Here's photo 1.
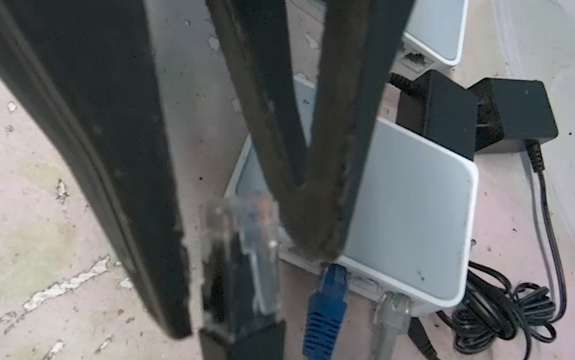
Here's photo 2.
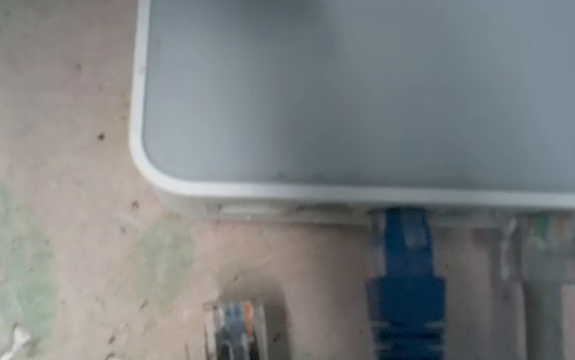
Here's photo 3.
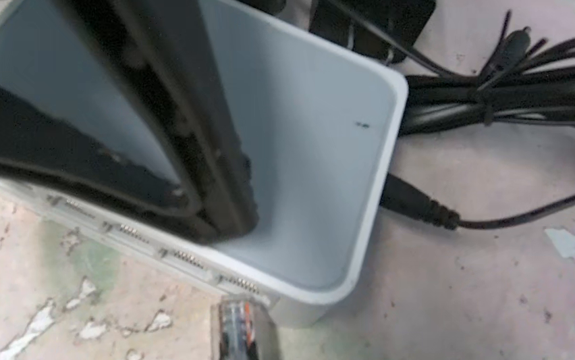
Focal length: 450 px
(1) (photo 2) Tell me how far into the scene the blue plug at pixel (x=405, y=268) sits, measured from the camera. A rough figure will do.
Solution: About 9 centimeters.
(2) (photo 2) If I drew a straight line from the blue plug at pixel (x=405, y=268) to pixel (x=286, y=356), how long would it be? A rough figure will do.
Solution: About 4 centimeters.
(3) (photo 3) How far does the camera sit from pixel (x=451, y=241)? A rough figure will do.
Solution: About 14 centimeters.
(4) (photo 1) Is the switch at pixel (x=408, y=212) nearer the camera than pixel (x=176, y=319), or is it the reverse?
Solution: Pixel (x=176, y=319).
